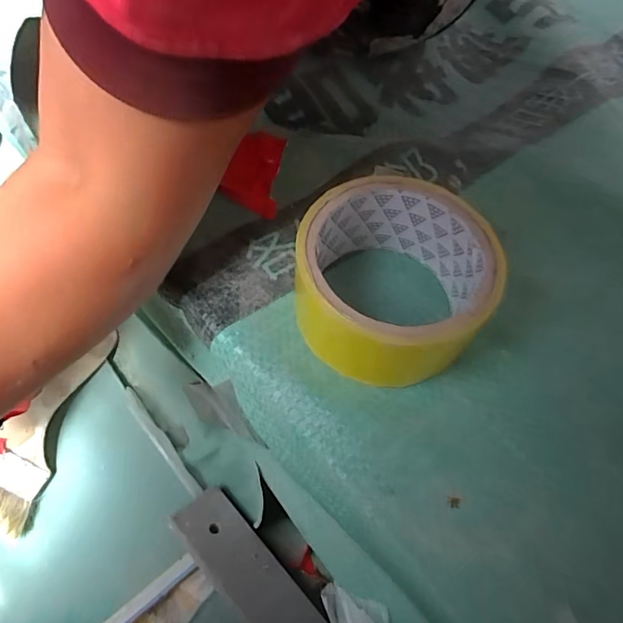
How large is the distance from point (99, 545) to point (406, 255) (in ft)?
1.231

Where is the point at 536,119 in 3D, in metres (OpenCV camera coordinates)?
(0.151, -0.128, 0.295)

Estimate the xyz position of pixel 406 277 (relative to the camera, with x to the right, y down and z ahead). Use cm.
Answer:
(5.4, -1.9, 24.6)

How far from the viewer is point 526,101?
1.021 feet

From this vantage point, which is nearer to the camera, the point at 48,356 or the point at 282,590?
the point at 48,356

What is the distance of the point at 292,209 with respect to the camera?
263mm

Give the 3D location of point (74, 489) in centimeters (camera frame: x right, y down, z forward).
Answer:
(-22.9, 17.2, 41.4)

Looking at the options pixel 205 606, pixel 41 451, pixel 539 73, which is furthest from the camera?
pixel 41 451

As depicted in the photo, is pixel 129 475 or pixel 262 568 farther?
pixel 129 475

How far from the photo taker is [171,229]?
0.193 meters

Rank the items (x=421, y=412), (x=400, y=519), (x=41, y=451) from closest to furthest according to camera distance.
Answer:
(x=400, y=519) < (x=421, y=412) < (x=41, y=451)

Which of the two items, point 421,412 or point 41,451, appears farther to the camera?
point 41,451

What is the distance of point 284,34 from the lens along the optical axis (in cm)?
14.4

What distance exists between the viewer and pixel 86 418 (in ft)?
1.463

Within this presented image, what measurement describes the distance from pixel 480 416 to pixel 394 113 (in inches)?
8.49

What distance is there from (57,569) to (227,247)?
1.135ft

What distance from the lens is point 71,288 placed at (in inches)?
7.17

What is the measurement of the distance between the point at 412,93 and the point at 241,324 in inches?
8.78

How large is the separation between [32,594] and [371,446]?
1.222 feet

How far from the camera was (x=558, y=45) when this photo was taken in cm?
33.8

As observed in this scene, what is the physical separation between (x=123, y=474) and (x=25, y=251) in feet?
1.016

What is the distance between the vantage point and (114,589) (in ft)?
1.204

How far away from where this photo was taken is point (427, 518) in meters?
0.176
